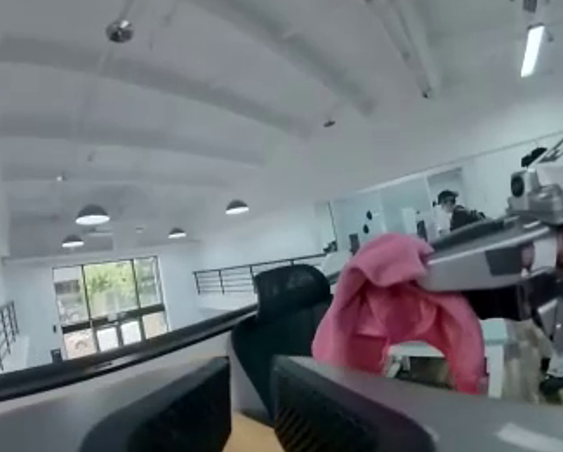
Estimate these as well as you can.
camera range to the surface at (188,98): 340.5cm
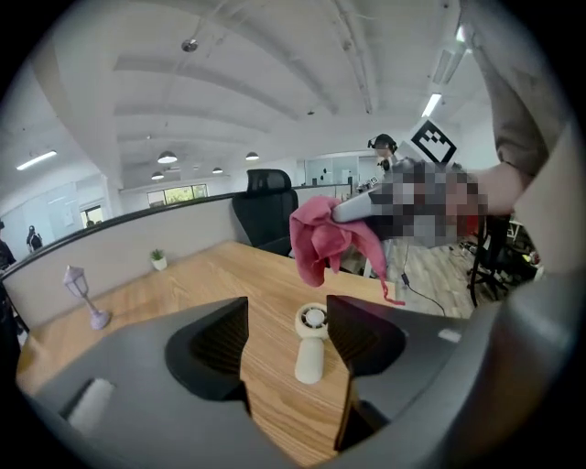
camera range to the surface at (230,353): 6.1cm
